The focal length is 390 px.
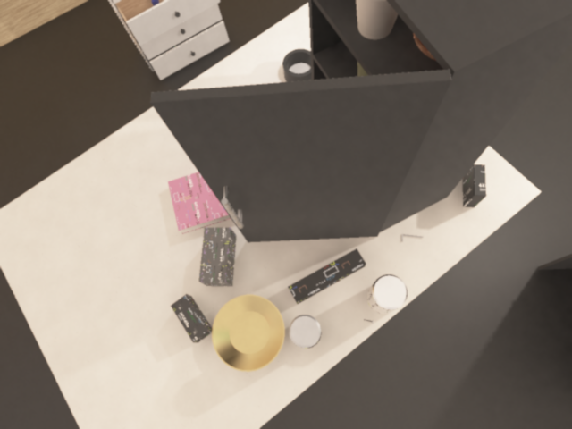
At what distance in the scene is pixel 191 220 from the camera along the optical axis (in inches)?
39.72

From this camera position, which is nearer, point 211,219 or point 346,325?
point 346,325

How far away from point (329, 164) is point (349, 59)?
31.6 centimetres

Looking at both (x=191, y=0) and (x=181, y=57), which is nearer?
(x=191, y=0)

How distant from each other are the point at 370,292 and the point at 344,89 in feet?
1.811

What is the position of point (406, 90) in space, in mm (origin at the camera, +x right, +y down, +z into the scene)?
(131, -135, 429)

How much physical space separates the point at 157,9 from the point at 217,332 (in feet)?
5.581

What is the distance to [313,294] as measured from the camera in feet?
3.053

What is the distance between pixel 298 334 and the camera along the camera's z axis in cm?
80.6

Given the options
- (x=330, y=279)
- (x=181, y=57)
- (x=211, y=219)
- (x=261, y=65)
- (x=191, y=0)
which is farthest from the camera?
(x=181, y=57)

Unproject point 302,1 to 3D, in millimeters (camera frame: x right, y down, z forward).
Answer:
(105, -1349, 2485)

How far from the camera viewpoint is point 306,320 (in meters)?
0.814

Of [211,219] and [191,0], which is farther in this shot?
[191,0]

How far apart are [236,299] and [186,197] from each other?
30.0 cm

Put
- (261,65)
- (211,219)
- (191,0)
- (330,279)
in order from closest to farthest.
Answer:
1. (330,279)
2. (211,219)
3. (261,65)
4. (191,0)

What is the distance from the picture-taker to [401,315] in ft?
5.952

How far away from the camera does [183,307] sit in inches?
36.48

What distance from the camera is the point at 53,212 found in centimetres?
108.7

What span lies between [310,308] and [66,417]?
5.048ft

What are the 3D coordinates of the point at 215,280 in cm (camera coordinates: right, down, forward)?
(-16.3, 15.2, 91.1)

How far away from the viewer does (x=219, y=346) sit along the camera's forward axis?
91.2cm

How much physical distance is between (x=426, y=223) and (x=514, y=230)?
1.183 metres

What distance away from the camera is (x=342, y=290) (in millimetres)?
946
